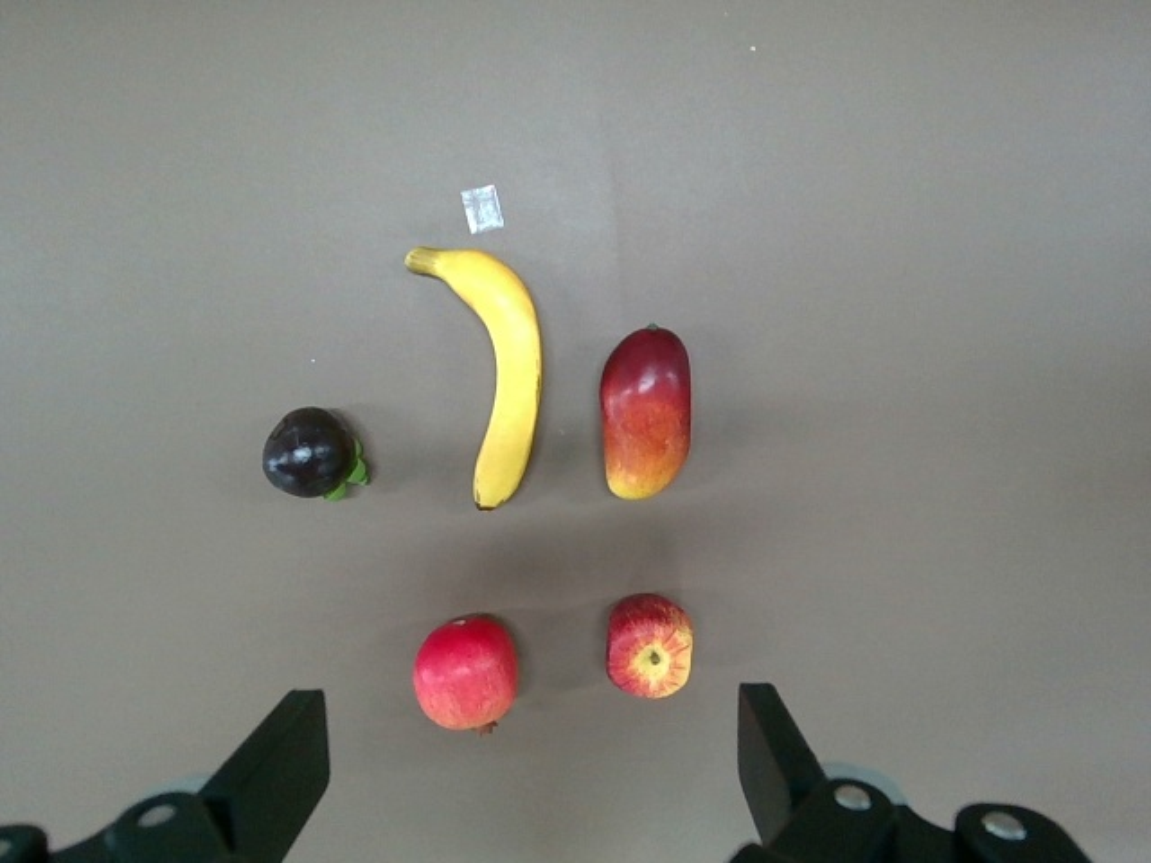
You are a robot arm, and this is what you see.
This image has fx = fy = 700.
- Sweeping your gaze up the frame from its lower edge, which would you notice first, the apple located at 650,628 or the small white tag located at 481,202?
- The apple
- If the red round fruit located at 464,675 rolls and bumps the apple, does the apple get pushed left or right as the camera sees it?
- Right
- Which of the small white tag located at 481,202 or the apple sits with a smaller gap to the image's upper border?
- The small white tag
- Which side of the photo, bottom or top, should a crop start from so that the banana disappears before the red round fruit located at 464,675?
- Top
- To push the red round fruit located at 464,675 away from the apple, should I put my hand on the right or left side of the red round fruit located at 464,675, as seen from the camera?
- Right
